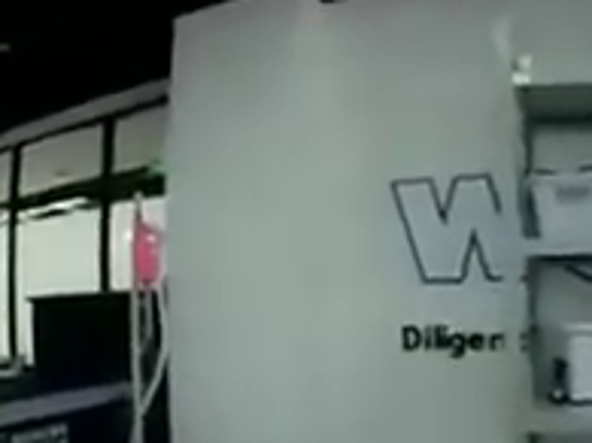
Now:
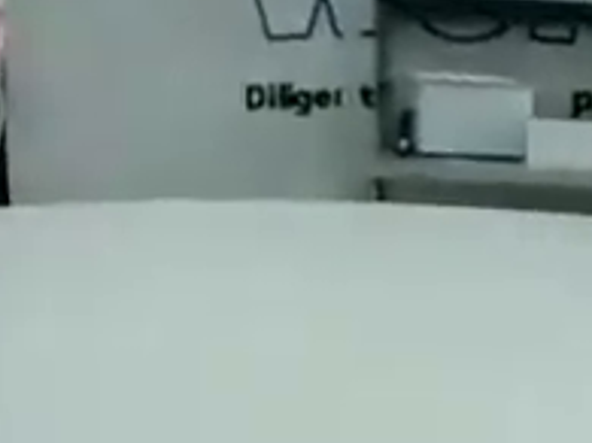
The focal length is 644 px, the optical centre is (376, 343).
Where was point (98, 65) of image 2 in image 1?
[259, 297]
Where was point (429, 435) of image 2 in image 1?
out of view
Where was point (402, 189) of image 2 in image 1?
out of view
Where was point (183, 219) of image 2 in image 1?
out of view
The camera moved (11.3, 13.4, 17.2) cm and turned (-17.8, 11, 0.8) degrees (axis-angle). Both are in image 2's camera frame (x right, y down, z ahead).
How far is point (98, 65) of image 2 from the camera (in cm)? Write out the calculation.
Match in image 1: (259, 297)
Lens distortion: too large to triangulate
Estimated depth ≈ 236.5 cm
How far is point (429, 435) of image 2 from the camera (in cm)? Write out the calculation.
Match in image 1: out of view, so can't triangulate
Estimated depth ≈ 26.5 cm
